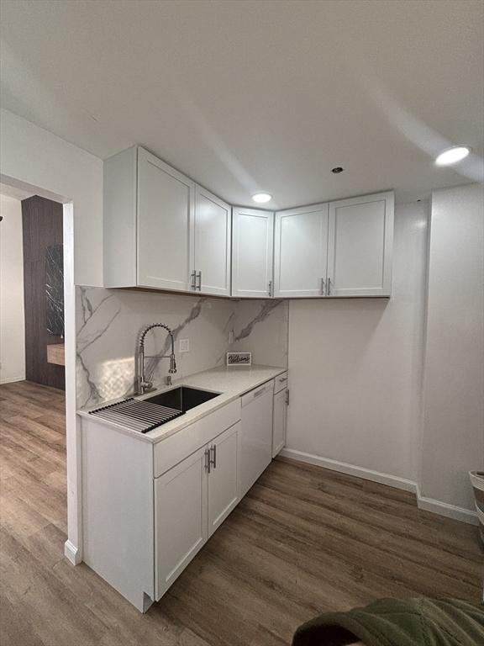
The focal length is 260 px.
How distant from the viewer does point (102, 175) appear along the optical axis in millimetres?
1589

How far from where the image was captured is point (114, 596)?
53.6 inches

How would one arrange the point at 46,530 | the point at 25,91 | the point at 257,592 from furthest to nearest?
1. the point at 46,530
2. the point at 257,592
3. the point at 25,91

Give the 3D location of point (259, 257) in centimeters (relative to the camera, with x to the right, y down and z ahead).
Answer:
(16, -59, 239)

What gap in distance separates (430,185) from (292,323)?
1.53 m

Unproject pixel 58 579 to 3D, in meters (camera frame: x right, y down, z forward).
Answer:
(-1.01, 1.41, 1.44)

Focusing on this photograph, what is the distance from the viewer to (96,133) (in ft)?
4.41

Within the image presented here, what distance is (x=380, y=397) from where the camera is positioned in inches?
92.3

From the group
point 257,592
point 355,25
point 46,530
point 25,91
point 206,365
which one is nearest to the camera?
point 355,25

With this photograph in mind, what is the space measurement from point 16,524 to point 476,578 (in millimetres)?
2915

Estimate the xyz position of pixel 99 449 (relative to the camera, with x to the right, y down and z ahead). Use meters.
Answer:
(-0.77, 0.69, 1.42)

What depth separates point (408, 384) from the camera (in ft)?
7.34

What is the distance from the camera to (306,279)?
7.55ft

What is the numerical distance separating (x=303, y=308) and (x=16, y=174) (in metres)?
2.26

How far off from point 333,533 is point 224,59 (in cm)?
264

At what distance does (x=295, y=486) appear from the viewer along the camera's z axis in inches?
89.4

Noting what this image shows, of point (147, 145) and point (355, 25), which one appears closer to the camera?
point (355, 25)

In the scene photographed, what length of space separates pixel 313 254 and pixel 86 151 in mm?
1736

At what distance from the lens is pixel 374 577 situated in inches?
59.1

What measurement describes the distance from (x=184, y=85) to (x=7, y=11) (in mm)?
552

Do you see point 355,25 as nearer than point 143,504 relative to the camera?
Yes

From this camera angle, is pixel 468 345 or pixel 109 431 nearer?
pixel 109 431

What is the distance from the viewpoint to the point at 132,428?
4.14 feet
